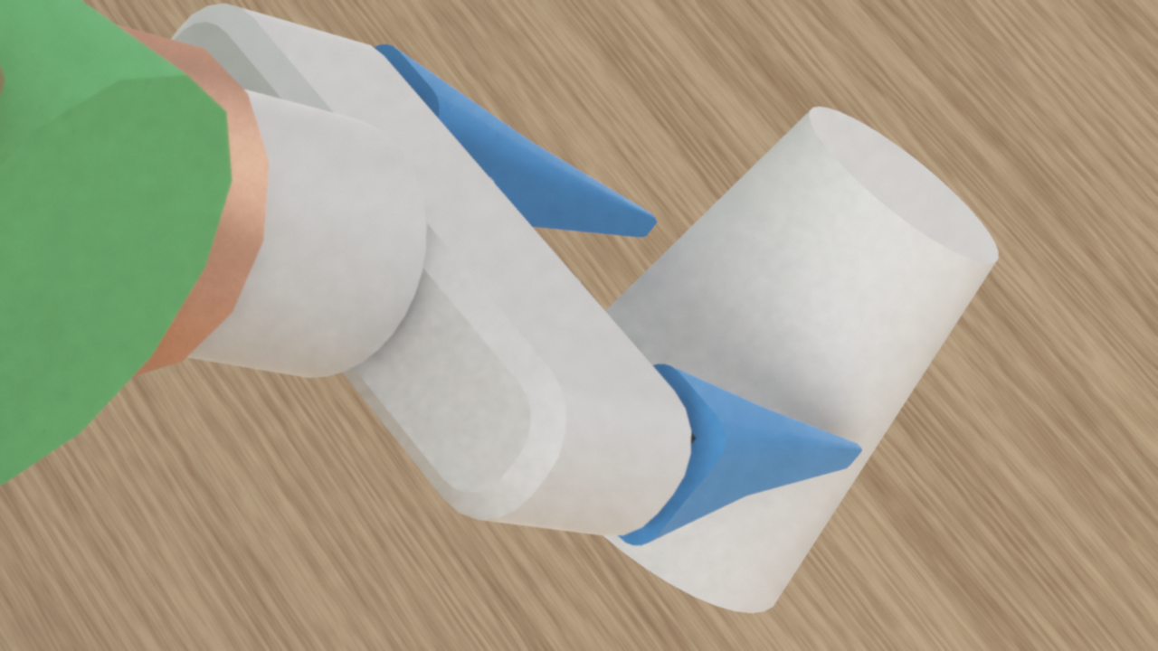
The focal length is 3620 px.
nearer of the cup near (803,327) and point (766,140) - The cup near (803,327).
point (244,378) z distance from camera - 2.30 m.
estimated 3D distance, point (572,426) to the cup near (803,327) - 0.15 m.
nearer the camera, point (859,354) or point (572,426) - Point (572,426).
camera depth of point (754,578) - 0.88 m.
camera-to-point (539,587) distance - 2.21 m.
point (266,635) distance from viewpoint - 2.14 m.
